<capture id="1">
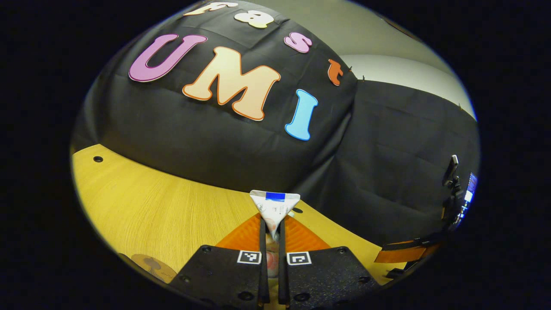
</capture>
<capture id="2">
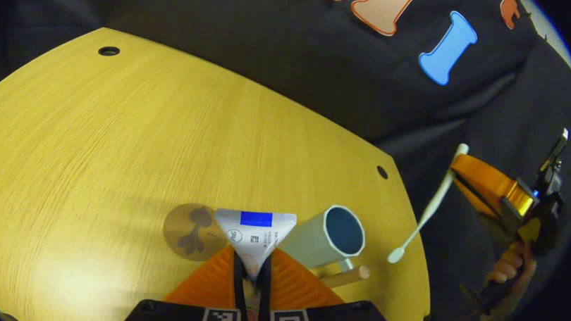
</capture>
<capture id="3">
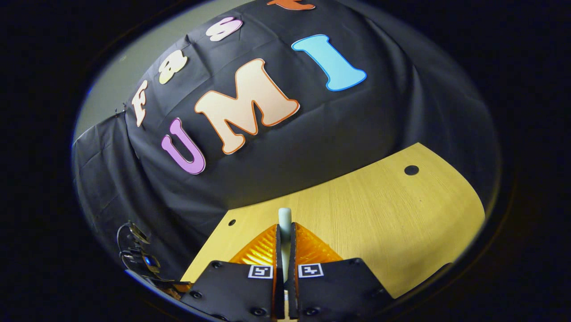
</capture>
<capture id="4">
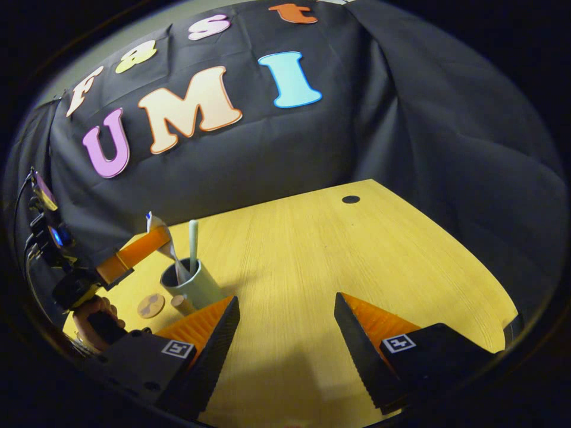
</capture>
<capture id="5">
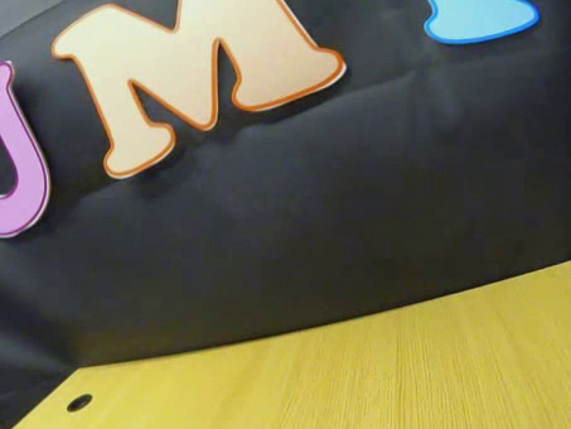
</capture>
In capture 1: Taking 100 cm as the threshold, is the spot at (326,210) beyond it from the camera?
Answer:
No.
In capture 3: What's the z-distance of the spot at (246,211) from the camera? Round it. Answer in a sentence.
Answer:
Looking through the camera, the spot at (246,211) is about 69 cm away.
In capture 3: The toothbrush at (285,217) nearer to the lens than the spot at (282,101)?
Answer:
Yes.
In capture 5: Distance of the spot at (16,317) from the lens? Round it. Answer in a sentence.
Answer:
From the look of it, the spot at (16,317) is 64 cm from the camera.
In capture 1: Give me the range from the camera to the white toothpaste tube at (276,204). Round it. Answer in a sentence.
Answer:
The distance between the camera and the white toothpaste tube at (276,204) comes out to 13 cm.
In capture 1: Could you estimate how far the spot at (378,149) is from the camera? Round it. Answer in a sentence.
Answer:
The camera is separated from the spot at (378,149) by 61 cm.
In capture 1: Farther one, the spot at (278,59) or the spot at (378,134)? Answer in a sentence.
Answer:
Comparing how far the spot at (278,59) and the spot at (378,134) are from the camera, the farther is the spot at (378,134).
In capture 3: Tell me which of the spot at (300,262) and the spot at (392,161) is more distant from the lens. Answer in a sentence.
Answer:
Out of the spot at (300,262) and the spot at (392,161), the one further from the camera is the spot at (392,161).
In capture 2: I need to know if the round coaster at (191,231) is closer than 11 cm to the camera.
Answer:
No.
